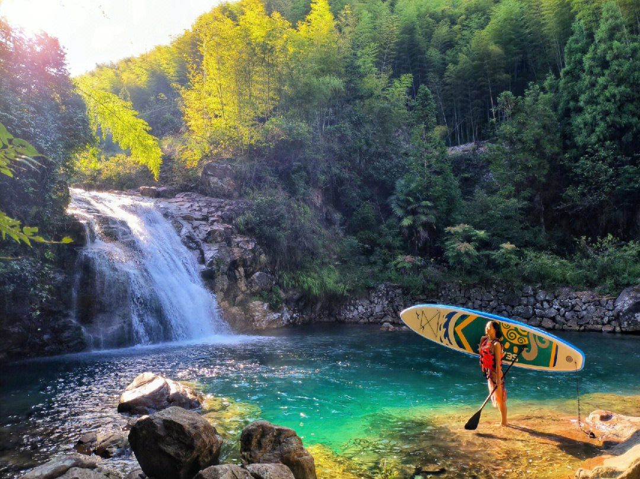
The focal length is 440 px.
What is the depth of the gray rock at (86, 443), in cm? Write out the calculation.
Edges: (90, 431), (82, 454)
Physical size ≈ 26.8 cm
Apparent size = √((90 − 82)² + (454 − 431)²) = 24 px
Distance from the camera = focal length × physical size ÷ apparent size = 440 × 26.8 ÷ 24 = 491.3 cm
